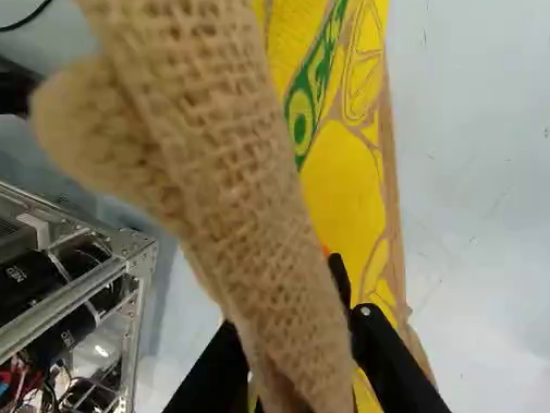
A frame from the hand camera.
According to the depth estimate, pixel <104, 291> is 41.5 centimetres from the camera.
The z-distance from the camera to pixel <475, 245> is 37.3 centimetres.
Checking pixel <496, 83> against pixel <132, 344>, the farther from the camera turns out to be pixel <132, 344>.
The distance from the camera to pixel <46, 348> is 34.0 centimetres.
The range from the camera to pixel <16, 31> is 44.1 centimetres.
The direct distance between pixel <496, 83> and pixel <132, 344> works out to 70.0 centimetres.
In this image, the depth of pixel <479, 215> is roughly 35.7 centimetres.
